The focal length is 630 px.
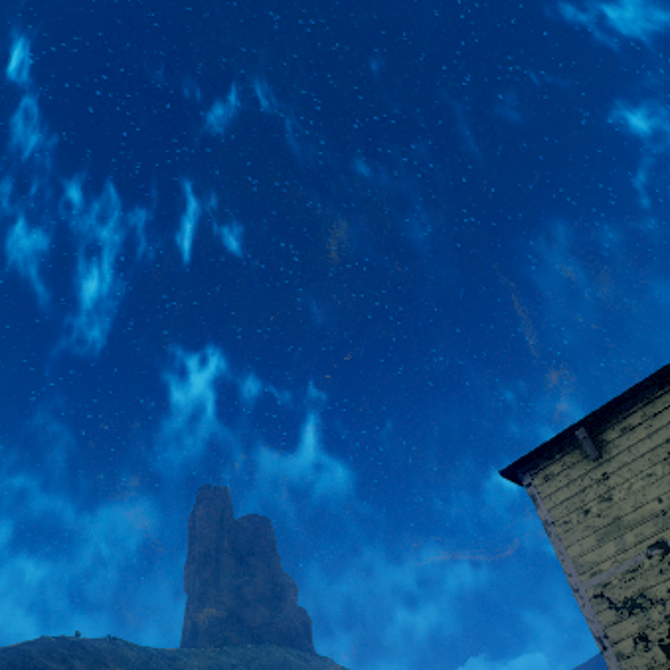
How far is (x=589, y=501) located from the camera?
30.7 ft

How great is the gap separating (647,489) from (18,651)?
160 feet

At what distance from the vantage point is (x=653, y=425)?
9.15 metres

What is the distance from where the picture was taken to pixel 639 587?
8.37 metres

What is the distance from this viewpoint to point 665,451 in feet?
29.1

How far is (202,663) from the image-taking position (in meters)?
62.0

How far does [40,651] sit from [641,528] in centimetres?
4842

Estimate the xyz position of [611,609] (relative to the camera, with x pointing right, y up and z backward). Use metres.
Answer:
(3.83, -3.83, -8.52)

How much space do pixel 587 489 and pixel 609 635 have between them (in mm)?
2043

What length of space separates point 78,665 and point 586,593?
45.9 meters

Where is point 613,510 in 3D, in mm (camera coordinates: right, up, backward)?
(4082, -2604, -9049)

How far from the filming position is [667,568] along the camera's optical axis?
8241 millimetres

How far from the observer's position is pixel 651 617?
8.13m

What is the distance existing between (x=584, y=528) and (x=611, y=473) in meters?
0.92

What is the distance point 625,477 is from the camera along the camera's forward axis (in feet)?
29.9

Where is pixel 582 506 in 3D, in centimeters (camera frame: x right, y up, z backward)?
(376, -264, -941)

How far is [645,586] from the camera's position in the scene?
8.33 m
